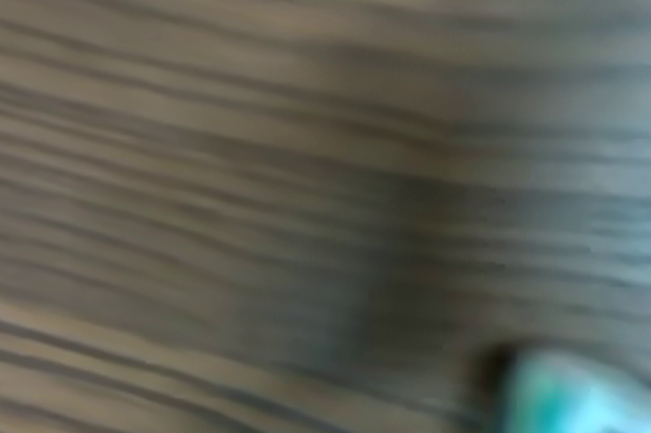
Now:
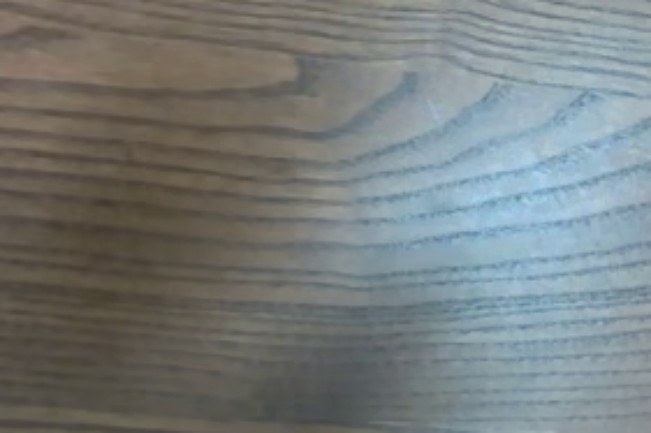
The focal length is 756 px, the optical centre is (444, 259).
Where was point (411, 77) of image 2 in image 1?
out of view
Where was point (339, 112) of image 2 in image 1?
out of view
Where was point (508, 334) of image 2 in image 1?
out of view
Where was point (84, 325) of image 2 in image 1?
out of view
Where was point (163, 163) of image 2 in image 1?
out of view
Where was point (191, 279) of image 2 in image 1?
[155, 90]
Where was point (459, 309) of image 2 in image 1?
[623, 213]
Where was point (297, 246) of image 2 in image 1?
[340, 55]
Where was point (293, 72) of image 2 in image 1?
out of view
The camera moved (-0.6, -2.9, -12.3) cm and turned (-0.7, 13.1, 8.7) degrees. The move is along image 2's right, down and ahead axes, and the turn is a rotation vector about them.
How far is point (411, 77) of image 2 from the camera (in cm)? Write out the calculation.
Match in image 1: out of view, so can't triangulate
Estimated depth ≈ 25.5 cm
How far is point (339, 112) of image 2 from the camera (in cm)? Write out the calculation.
Match in image 1: out of view, so can't triangulate
Estimated depth ≈ 25.2 cm
